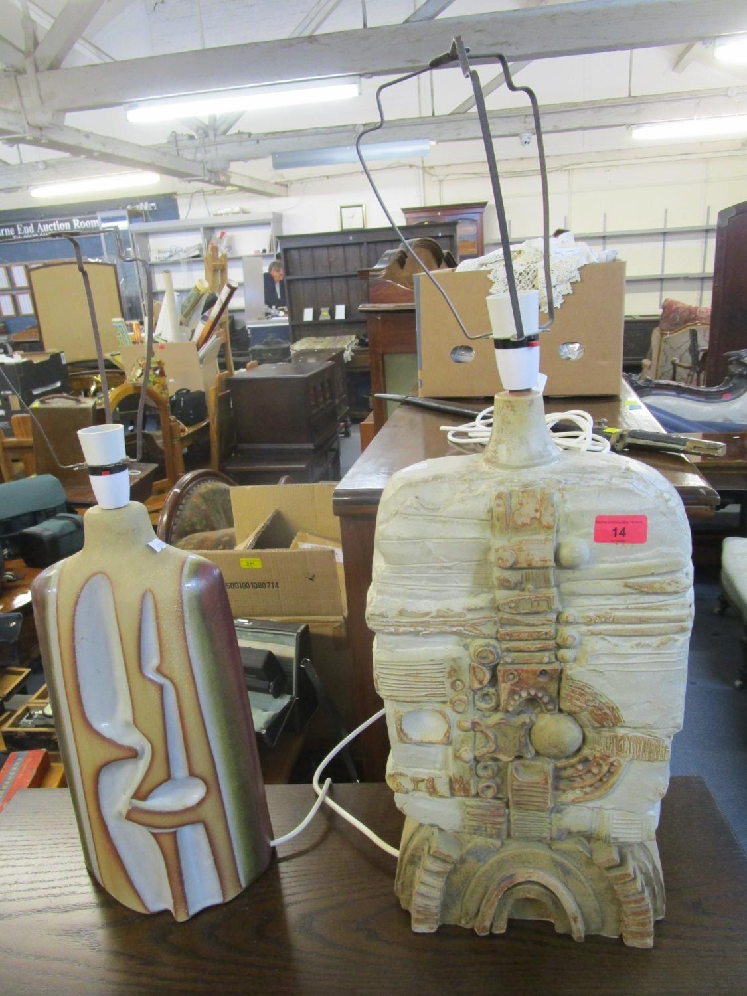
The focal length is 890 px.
The length of the textured stoneware lamp at 528,661 is what?
a. 1.92 m b. 0.76 m c. 1.20 m
b
Estimate the textured stoneware lamp at 528,661's real width, not how big it looks in the image.
a. 0.27 m b. 0.39 m
a
What is the true 3D distance from the textured stoneware lamp at 528,661 to the cardboard box at 293,574?
a. 0.67 m b. 1.27 m
a
What's the camera depth reading for the cardboard box at 293,574?
a. 0.13 m b. 1.39 m c. 0.64 m d. 0.29 m
b
Could you estimate how far the white electrical cord at 562,440 is from the camera?
a. 1.52 m b. 4.07 m c. 0.93 m d. 2.49 m
c
